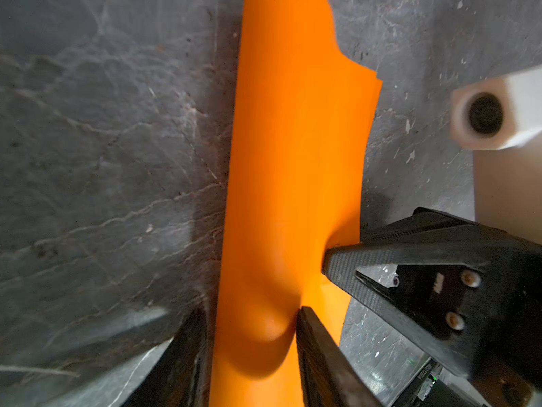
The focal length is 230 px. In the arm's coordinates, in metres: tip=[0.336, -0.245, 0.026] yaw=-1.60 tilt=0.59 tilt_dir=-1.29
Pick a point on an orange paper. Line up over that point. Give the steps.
Orange paper: pixel (308, 96)
Where the gripper would land: (250, 324)
Gap right in the image ~ 0.023 m
Gap up in the image ~ 0.083 m
Image right, in the arm's axes = (cos(yaw), sin(yaw)) = (cos(-1.60), sin(-1.60)) = (-0.029, -1.000)
Image up, in the arm's axes = (-sin(yaw), cos(yaw)) = (1.000, -0.029)
Move = gap right * image right + gap up * image up = 0.023 * (-0.029, -1.000) + 0.083 * (1.000, -0.029) = (0.082, -0.025) m
Goal = tip + move = (0.336, -0.245) + (0.082, -0.025) = (0.418, -0.270) m
Length of the move = sqrt(0.082**2 + (-0.025)**2) = 0.086 m
Lined up to begin with (within 0.02 m)? 0.086 >= 0.02, so no
